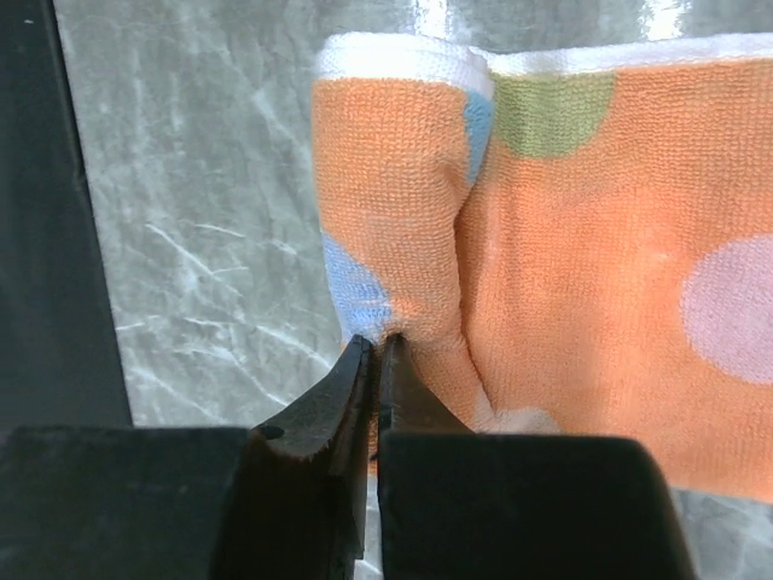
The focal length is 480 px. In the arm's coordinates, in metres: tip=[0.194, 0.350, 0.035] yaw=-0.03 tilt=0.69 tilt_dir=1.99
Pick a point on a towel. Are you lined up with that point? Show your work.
Towel: at (551, 216)
Spot straight below the gripper: (399, 326)
Offset right in the picture ≈ 0.047 m
Offset up in the picture ≈ 0.041 m
Picture right, in the arm's axes = (cos(yaw), sin(yaw)) = (cos(-0.03), sin(-0.03)) = (1.000, -0.030)
Picture up, in the arm's axes = (-sin(yaw), cos(yaw)) = (0.030, 1.000)
Move = offset right * picture right + offset up * picture up = 0.047 * (1.000, -0.030) + 0.041 * (0.030, 1.000) = (0.048, 0.040) m
Target = tip + move = (0.194, 0.350) + (0.048, 0.040) = (0.242, 0.390) m
Distance to move = sqrt(0.048^2 + 0.040^2) = 0.062 m
Lined up (within 0.02 m)? 0.062 >= 0.02, so no
